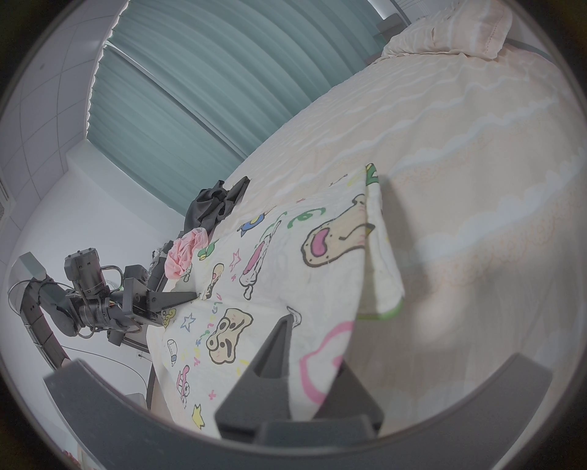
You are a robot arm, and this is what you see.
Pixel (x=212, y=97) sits 1.024 m from the camera.
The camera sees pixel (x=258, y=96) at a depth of 1.046 m.
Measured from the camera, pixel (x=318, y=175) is 0.196 m away.
